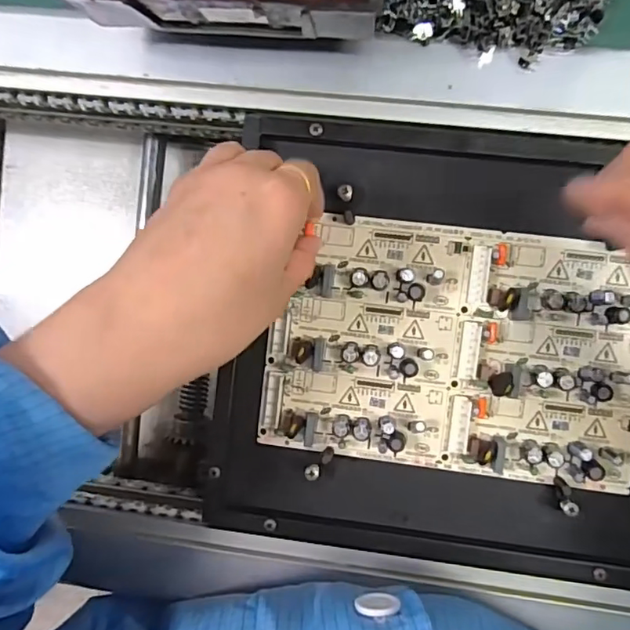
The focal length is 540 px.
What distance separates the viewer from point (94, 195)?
0.431m

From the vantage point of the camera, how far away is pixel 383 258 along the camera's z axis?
11.94 inches

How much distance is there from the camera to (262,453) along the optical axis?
314 millimetres

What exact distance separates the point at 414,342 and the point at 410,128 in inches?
4.59

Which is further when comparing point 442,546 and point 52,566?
point 442,546

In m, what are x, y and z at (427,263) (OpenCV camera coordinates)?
(0.063, -0.029, 0.301)

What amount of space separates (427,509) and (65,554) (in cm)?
18.7

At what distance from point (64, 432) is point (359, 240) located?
0.587 feet

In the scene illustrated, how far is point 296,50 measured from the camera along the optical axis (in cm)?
29.6

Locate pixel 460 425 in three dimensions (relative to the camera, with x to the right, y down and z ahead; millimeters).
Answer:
(81, 62, 297)

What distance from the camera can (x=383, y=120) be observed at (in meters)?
0.295

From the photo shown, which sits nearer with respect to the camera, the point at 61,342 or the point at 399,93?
the point at 61,342

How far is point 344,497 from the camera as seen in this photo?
31.0 cm

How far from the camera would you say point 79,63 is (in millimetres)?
311

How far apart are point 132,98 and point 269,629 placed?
0.951 feet

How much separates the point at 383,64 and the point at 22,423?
24.5 centimetres

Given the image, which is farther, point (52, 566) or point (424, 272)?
point (424, 272)

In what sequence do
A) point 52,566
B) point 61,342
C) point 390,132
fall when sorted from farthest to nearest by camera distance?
1. point 390,132
2. point 52,566
3. point 61,342

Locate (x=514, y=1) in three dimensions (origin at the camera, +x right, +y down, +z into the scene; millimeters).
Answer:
(101, -159, 274)

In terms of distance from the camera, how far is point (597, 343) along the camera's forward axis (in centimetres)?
29.2

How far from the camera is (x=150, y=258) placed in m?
0.214

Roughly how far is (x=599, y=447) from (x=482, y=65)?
217mm

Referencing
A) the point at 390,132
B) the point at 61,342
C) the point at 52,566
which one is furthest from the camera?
the point at 390,132
